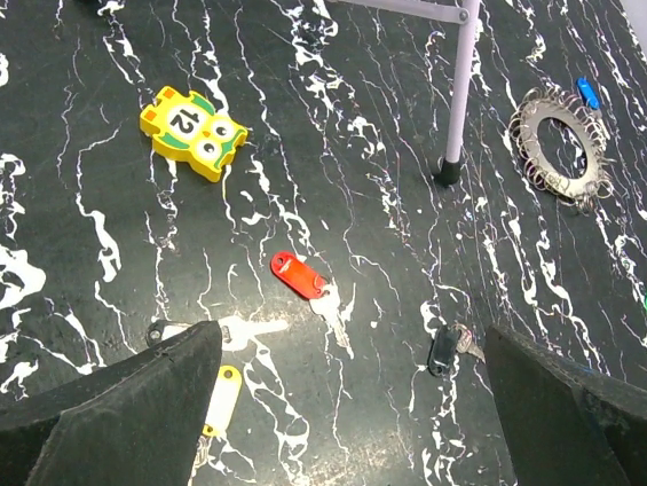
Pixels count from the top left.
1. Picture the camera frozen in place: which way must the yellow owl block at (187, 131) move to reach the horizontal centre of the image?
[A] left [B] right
[B]
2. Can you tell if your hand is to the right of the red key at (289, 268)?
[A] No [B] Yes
[B]
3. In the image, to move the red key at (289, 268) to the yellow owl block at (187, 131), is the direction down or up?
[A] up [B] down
[A]
